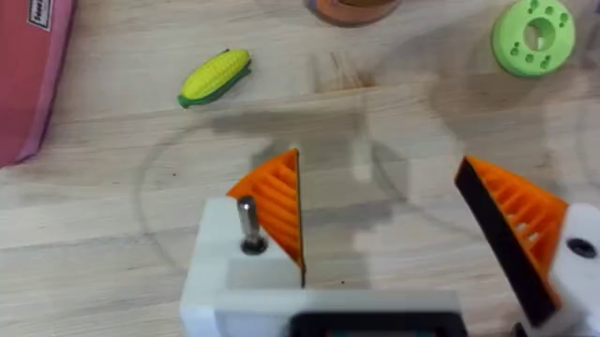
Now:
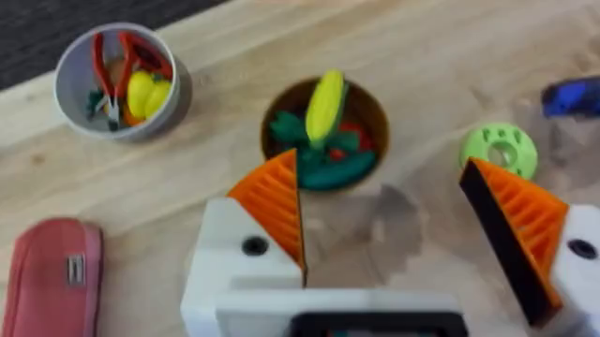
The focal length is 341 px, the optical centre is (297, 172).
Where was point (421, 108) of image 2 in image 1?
out of view
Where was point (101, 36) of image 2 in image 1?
out of view
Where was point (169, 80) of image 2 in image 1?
out of view
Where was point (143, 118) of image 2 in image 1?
out of view
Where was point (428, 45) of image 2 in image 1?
out of view
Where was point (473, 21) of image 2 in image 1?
out of view
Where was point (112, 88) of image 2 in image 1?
out of view
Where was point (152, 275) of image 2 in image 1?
[151, 56]
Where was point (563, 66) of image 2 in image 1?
out of view
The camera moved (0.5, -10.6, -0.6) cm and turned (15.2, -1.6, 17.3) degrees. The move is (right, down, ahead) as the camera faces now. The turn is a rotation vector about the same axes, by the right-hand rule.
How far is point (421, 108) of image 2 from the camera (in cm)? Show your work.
In image 1: out of view, so can't triangulate
Depth by eye: about 49.6 cm
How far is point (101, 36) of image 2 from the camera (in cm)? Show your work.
In image 1: out of view, so can't triangulate
Depth by eye: about 49.2 cm
